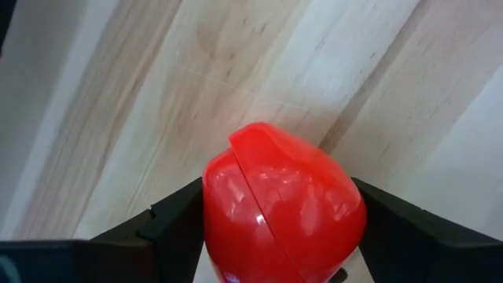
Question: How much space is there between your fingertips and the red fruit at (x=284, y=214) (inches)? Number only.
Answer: 1.3

